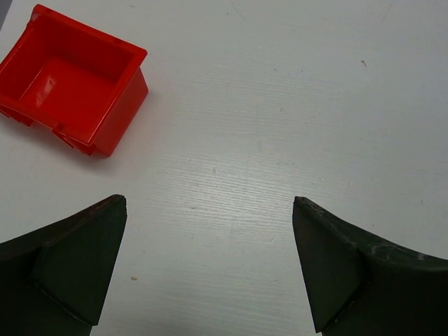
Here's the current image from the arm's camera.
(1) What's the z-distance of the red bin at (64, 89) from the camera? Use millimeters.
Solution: That's 388 millimeters.
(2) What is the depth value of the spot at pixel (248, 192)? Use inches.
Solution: About 14.3 inches.
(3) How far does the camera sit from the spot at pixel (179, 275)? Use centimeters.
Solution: About 33.4 centimeters.
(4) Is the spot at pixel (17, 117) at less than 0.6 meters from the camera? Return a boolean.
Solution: True
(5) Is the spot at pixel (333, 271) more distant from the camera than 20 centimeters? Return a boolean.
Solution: False
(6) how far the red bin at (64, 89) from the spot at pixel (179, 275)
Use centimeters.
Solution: Somewhere around 27.8 centimeters.
